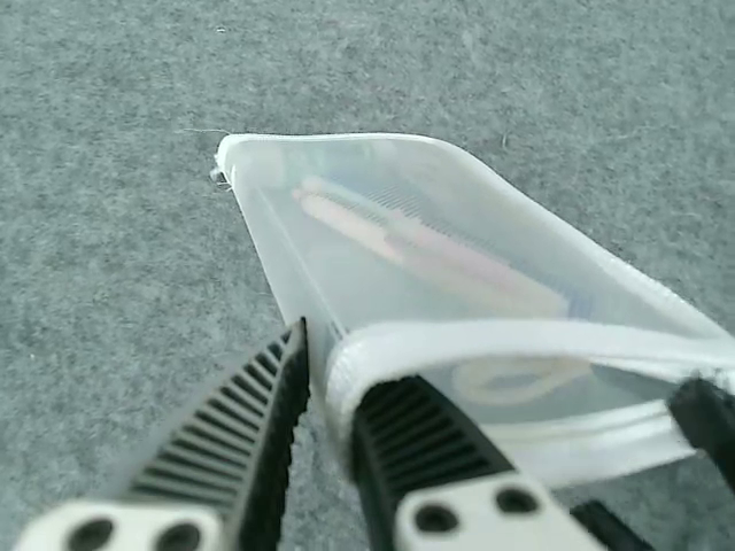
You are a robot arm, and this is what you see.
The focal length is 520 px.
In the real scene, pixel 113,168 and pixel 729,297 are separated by 34 cm, point to point.
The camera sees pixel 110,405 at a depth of 25 cm.
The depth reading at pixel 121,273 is 26 cm.
